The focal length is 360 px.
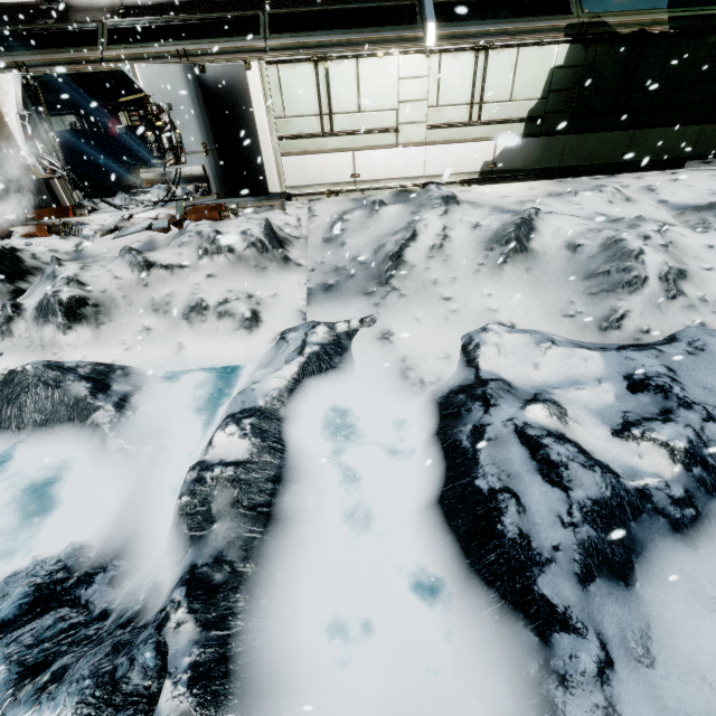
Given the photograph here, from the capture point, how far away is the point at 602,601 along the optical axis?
2.62 meters

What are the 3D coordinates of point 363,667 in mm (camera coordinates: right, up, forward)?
(38, -2320, 2686)

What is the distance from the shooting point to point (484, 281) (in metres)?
6.16

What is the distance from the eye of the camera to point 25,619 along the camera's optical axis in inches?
105

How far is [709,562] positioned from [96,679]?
4.55m

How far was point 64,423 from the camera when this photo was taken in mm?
4512

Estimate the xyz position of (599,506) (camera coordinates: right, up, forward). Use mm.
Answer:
(1994, -1226, 2961)

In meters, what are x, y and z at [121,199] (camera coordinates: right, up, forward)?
(-6.19, 4.14, 9.37)

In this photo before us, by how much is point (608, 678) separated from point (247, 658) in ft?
7.96

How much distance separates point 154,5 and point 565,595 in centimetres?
1394

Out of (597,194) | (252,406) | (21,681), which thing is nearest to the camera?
(21,681)

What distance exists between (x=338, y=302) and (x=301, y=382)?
1962mm

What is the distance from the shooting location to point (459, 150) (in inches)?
358

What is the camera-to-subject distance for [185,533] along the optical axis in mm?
3295

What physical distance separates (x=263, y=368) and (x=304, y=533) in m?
2.51

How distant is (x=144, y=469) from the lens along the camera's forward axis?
13.2 feet

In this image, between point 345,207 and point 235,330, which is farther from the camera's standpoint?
point 345,207

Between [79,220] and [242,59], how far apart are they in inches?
211

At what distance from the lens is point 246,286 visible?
21.2 feet

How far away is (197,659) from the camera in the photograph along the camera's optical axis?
2453 millimetres

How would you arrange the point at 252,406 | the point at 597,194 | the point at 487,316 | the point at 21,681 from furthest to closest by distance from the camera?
the point at 597,194 > the point at 487,316 > the point at 252,406 > the point at 21,681

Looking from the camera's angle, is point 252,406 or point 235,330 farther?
point 235,330

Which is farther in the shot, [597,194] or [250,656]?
[597,194]
